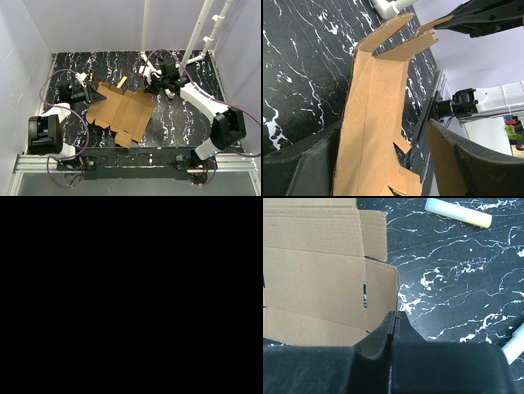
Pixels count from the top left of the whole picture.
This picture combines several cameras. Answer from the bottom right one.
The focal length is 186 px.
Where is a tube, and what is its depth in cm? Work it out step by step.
Location: (458, 212)
Endpoints: (426, 202), (491, 222)
Span in pixels = sqrt((491 - 426)**2 + (222 - 202)**2) = 68 px
Actual span ~ 11.8 cm
Depth = focal length * actual span / span in pixels = 186 * 11.8 / 68 = 32.3 cm
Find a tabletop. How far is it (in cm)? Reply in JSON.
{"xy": [481, 274], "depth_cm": 32.9}
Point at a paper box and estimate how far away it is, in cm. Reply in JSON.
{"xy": [310, 274], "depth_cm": 21.8}
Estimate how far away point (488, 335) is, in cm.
32.4
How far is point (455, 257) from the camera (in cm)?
32.6
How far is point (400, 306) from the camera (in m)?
0.31
